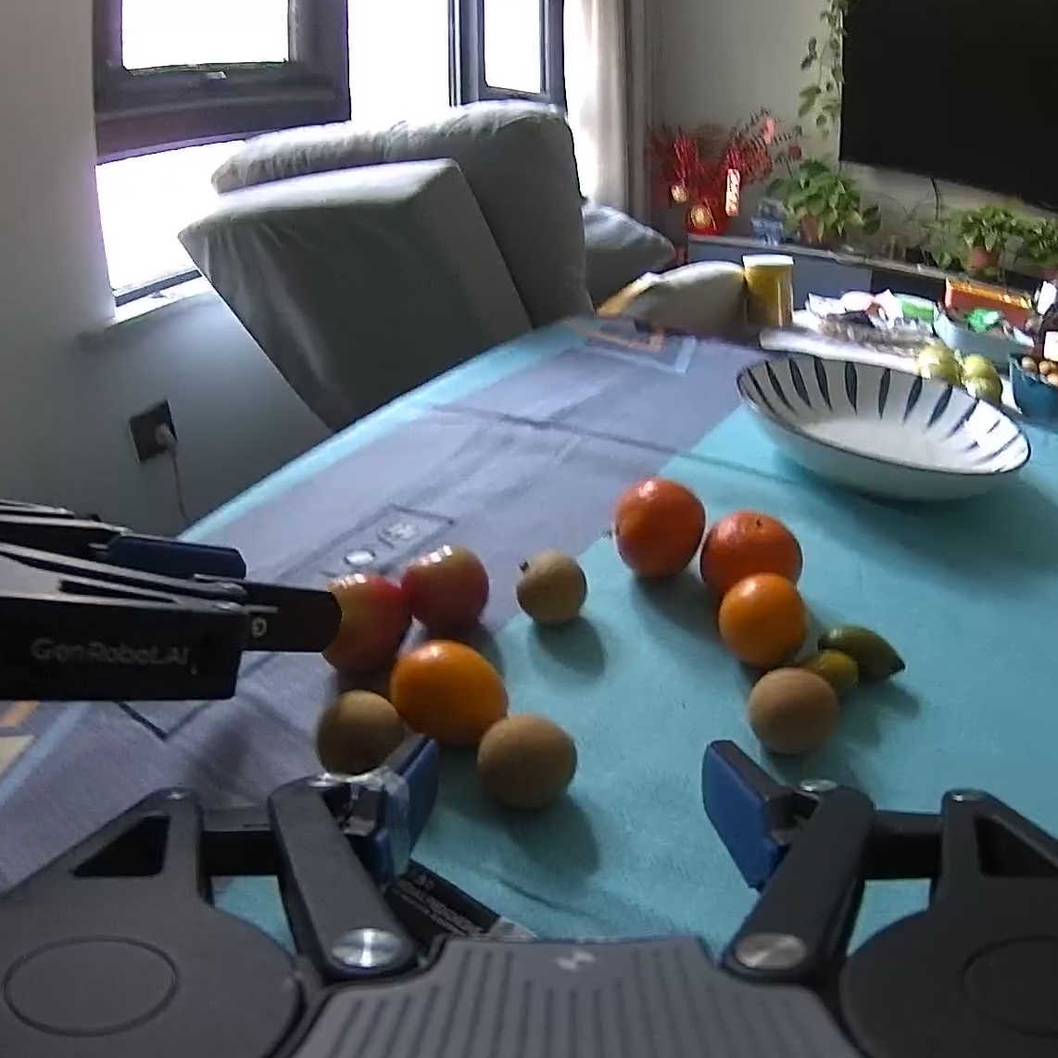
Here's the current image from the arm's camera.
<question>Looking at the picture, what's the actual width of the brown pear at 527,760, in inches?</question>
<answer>1.1 in</answer>
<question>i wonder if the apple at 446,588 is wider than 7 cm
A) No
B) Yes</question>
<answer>A</answer>
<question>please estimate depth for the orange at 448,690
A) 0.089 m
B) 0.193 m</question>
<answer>B</answer>
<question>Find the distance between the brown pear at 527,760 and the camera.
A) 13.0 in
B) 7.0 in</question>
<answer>B</answer>
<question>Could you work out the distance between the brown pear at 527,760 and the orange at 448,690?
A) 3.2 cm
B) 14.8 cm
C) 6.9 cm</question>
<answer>A</answer>
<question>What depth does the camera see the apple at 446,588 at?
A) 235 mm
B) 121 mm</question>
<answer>A</answer>
